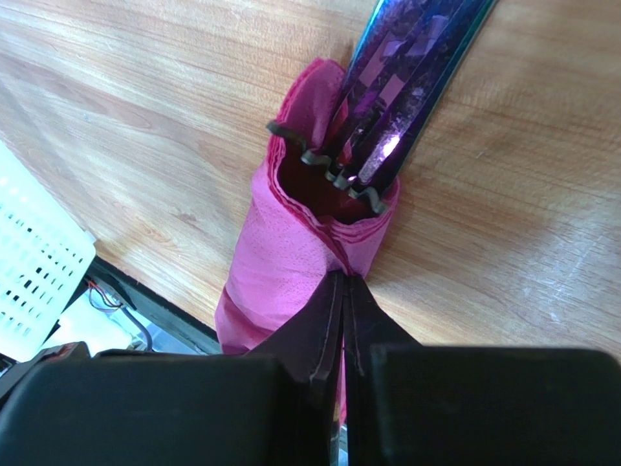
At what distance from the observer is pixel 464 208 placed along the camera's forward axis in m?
0.093

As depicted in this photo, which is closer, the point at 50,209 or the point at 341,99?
the point at 341,99

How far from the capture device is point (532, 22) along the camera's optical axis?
5.8 cm

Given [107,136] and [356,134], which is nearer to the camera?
[356,134]

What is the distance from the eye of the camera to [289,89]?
9.3cm

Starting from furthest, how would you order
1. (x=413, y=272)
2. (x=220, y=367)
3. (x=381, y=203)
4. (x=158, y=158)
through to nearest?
(x=158, y=158)
(x=413, y=272)
(x=381, y=203)
(x=220, y=367)

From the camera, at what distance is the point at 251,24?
0.091 m

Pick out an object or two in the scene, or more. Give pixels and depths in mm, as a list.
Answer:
- utensils [408,68]: 74 mm

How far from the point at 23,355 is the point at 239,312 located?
0.248m

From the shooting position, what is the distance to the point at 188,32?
0.106 metres

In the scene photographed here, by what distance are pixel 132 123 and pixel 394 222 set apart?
0.367ft

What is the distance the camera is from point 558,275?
9.0 centimetres

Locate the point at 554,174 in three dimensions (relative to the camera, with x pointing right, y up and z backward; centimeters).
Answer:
(4.5, 1.1, -7.3)

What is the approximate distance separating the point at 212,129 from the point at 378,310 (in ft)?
0.249

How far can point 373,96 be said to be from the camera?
0.084m

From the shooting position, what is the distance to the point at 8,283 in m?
0.324

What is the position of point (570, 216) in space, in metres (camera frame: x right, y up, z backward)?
(0.051, 0.003, -0.077)
